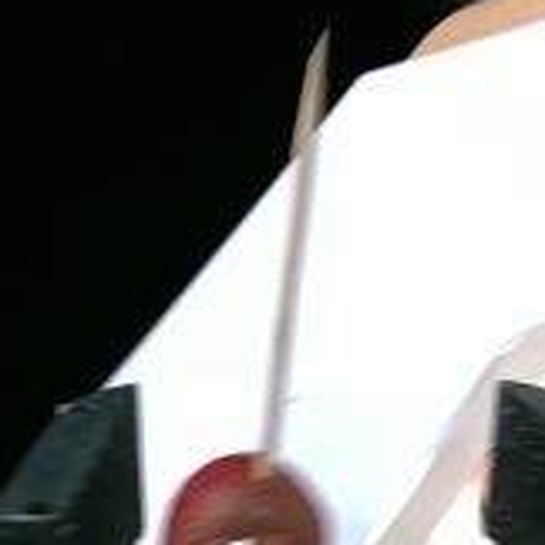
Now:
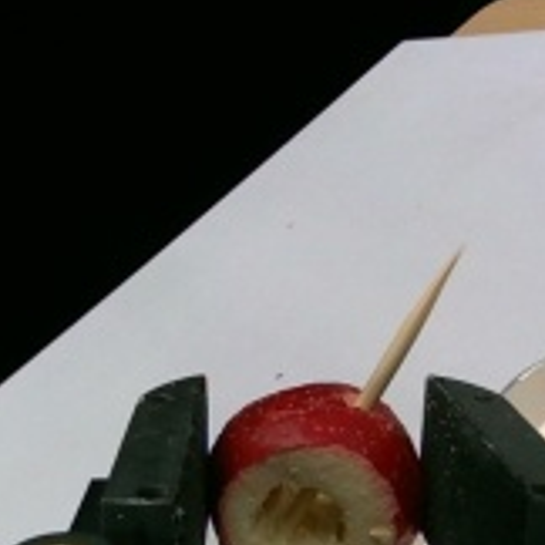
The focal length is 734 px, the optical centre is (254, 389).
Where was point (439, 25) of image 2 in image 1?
[408, 52]
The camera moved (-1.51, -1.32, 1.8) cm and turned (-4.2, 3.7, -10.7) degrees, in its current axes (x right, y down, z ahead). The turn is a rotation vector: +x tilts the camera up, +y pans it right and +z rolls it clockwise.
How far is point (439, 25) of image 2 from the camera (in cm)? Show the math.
Same point in image 1: (408, 52)
Lens distortion: small
Corrected for the turn = (408, 52) rotated by (4.2, -3.7, 10.7) degrees = (430, 22)
Shift in x = 430 - 439 = -9 px, too small to triangulate
Estimated depth: about 148.8 cm
